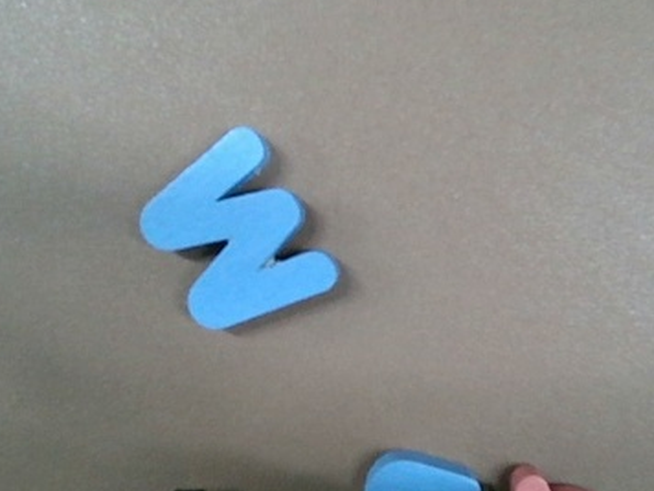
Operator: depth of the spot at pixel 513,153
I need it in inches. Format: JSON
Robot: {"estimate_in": 5.9}
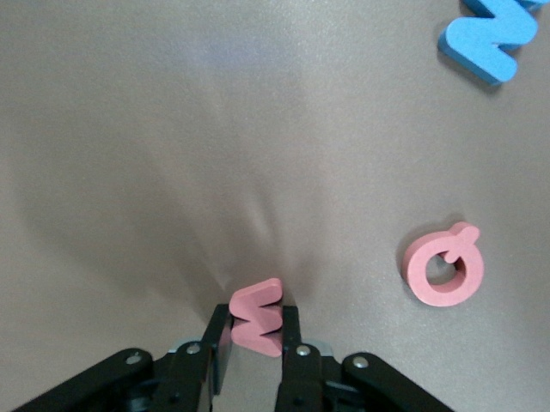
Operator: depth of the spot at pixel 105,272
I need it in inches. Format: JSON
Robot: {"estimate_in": 6.0}
